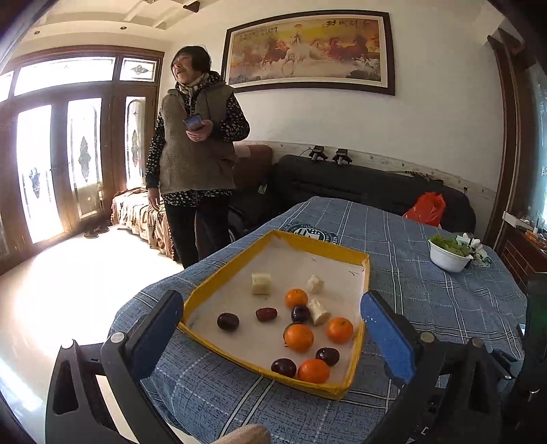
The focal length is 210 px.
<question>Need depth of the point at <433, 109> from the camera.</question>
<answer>approx. 120.2 centimetres</answer>
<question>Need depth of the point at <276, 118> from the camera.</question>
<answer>approx. 194.0 centimetres</answer>
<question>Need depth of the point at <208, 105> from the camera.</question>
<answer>approx. 81.1 centimetres</answer>
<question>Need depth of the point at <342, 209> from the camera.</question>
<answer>approx. 77.8 centimetres</answer>
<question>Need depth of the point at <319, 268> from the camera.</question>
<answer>approx. 42.6 centimetres</answer>
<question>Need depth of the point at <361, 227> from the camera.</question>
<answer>approx. 65.2 centimetres</answer>
